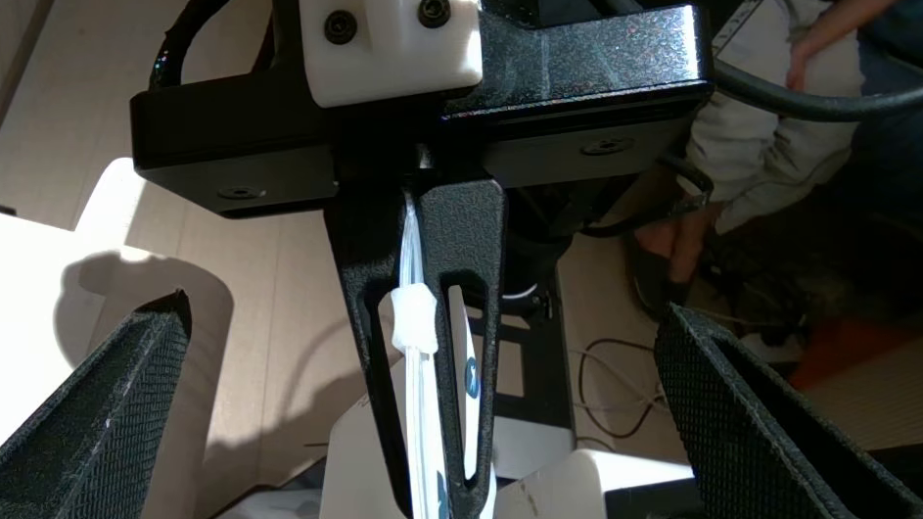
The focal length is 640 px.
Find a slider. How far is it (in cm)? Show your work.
Pixel: (413, 319)
Edges: (413, 283), (414, 351)
Span in the image = √((414 - 413)² + (351 - 283)²) = 68 px
Actual span ≈ 1.4 cm
Distance = focal length · actual span / span in the image = 640 · 1.4 / 68 = 13.2 cm
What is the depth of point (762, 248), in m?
1.858
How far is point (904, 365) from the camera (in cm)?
125.4
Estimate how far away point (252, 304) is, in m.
1.282
